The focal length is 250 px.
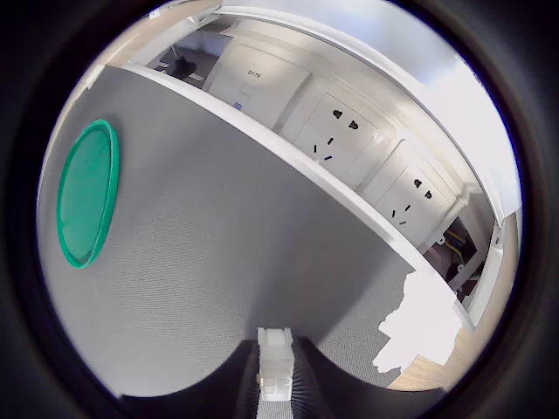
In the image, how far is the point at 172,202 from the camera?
0.275ft

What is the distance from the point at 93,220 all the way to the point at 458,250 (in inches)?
13.49

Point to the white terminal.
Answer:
[275,363]

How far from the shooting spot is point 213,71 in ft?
0.661

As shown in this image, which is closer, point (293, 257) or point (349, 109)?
point (293, 257)

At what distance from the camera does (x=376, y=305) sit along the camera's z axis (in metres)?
0.082

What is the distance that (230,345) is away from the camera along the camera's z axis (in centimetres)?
7.9

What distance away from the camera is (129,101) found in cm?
8.9

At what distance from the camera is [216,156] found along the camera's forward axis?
0.086 metres

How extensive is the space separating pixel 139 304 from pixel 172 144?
6.9 centimetres

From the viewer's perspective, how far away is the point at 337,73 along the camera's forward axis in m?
0.167

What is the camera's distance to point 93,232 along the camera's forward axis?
0.262 feet

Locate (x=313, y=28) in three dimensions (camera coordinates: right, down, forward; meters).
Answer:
(0.020, -0.124, 0.105)

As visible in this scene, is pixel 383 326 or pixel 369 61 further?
pixel 369 61

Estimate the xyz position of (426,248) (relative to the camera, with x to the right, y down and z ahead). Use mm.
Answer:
(146, 32, 203)

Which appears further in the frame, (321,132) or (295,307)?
(321,132)

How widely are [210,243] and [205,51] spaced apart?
312mm

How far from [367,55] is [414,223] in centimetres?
15.5
